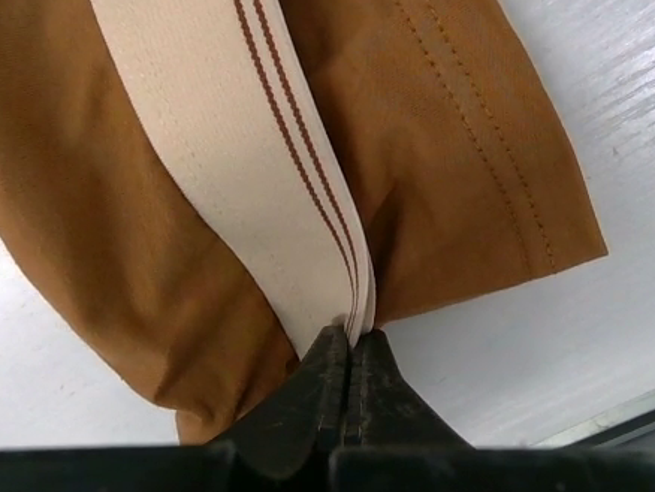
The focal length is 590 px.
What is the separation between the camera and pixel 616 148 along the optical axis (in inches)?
4.81

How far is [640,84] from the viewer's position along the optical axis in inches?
4.60

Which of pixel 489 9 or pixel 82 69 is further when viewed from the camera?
pixel 82 69

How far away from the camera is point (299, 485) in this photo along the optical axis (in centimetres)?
4.7

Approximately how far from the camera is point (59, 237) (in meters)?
0.140

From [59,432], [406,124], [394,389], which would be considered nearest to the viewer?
[394,389]

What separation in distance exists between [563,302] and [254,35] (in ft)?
0.302

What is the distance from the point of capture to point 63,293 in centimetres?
14.4

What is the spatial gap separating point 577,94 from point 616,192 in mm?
23

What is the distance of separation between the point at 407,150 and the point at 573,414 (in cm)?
8.4

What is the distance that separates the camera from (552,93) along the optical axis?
0.121 m

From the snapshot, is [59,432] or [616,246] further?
[59,432]

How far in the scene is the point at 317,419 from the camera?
0.282ft

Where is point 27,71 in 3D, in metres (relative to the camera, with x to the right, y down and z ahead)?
(-0.064, -0.037, 0.132)

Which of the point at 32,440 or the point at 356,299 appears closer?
the point at 356,299

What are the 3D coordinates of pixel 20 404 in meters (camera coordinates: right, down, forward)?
(-0.095, 0.049, 0.187)

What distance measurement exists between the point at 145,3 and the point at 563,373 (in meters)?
0.128

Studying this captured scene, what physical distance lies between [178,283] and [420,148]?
0.066m

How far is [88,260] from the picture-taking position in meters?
0.143

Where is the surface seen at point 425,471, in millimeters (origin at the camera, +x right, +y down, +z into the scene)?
(6, 13, 32)

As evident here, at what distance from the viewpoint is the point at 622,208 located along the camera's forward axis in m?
0.126

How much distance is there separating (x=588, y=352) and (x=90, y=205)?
12.5cm

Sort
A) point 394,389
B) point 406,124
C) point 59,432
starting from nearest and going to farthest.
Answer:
point 394,389, point 406,124, point 59,432
